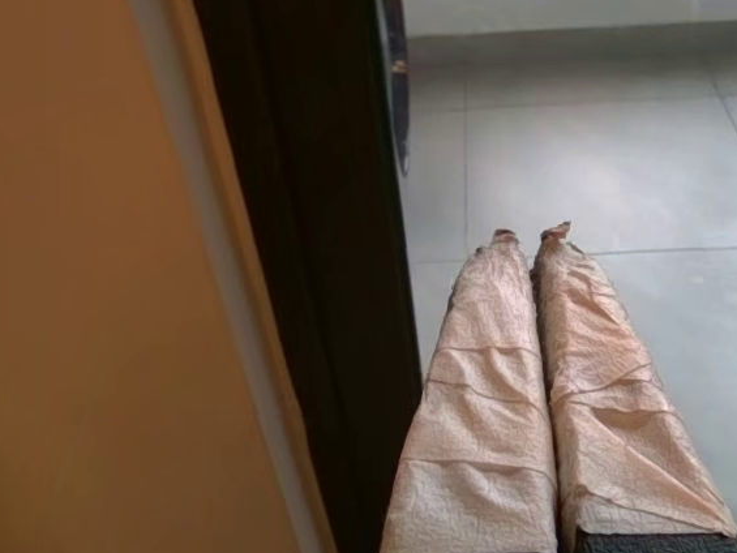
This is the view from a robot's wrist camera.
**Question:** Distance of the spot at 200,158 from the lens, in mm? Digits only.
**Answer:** 618

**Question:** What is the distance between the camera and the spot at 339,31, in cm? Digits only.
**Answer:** 59.8

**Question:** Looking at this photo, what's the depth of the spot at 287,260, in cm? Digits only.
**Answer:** 72.4

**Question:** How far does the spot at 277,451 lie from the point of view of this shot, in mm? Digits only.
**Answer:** 770

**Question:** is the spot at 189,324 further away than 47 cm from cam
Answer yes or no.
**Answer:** Yes

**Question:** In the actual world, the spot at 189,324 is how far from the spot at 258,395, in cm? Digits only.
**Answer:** 9.6

